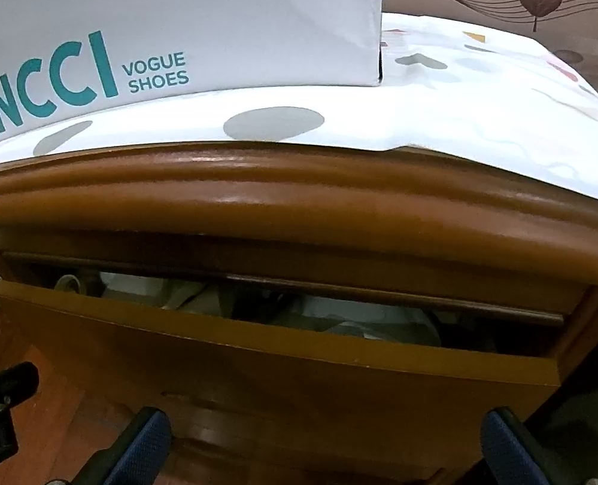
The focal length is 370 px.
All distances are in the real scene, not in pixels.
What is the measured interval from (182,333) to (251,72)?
12.3cm

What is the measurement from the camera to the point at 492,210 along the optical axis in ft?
0.30

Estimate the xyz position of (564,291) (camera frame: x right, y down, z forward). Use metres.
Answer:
(0.120, 0.018, 0.135)

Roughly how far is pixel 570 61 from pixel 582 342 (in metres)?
0.40

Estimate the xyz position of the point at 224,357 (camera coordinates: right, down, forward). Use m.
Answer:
(-0.036, 0.055, 0.169)

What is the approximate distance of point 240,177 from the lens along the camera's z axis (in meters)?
0.11

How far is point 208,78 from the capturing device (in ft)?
0.50

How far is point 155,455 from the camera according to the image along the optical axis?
0.290 ft

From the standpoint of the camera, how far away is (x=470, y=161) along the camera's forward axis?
0.293ft

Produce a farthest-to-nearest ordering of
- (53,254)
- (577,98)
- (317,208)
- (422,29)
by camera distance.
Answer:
1. (422,29)
2. (53,254)
3. (577,98)
4. (317,208)

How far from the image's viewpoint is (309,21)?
130 mm

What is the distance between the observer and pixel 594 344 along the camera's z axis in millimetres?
147

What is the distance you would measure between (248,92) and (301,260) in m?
0.08

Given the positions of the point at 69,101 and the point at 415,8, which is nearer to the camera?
the point at 69,101

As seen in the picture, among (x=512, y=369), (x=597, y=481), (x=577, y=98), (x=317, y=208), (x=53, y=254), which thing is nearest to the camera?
(x=597, y=481)

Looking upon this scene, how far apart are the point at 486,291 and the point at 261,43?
144mm

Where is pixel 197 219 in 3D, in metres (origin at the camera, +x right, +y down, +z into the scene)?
(-0.032, -0.008, 0.112)

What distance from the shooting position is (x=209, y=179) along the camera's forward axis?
110mm

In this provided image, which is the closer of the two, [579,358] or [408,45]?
[579,358]

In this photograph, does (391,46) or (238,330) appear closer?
(238,330)

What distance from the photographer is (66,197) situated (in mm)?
123

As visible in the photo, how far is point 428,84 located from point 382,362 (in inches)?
4.91

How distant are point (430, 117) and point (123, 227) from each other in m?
0.11
